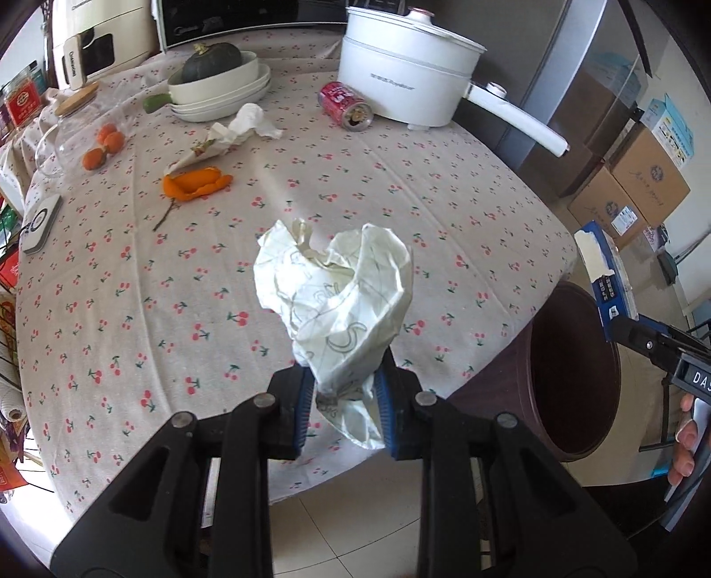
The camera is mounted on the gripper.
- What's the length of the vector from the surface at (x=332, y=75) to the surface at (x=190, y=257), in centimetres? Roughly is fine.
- 46 cm.
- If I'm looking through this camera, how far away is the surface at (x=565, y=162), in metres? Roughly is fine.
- 0.54 m.
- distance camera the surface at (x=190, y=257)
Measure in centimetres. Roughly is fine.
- 22 cm.
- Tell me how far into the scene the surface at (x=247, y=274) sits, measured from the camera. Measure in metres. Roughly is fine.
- 0.22 m.
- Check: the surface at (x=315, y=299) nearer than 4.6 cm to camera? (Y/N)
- N.
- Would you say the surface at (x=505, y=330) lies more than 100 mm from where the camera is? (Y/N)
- Y.
